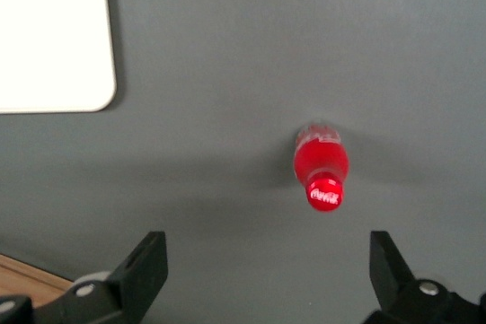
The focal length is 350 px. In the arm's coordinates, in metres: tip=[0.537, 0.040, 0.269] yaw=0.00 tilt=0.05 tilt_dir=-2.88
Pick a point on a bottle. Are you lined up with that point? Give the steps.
Bottle: at (321, 158)
Where the gripper would land: (289, 130)
Gap right in the picture ≈ 0.032 m
Gap up in the picture ≈ 0.001 m
Picture right, in the arm's axes = (cos(yaw), sin(yaw)) = (cos(0.00), sin(0.00)) = (1.000, 0.000)
Picture up, in the arm's axes = (-sin(yaw), cos(yaw)) = (0.000, 1.000)
Move = gap right × picture right + gap up × picture up = 0.032 × (1.000, 0.000) + 0.001 × (0.000, 1.000) = (0.032, 0.001) m
New position = tip + move = (0.537, 0.040) + (0.032, 0.001) = (0.569, 0.041) m
Length of the move = √(0.032² + 0.001²) = 0.032 m
Lined up (within 0.02 m)? 0.032 ≥ 0.02, so no
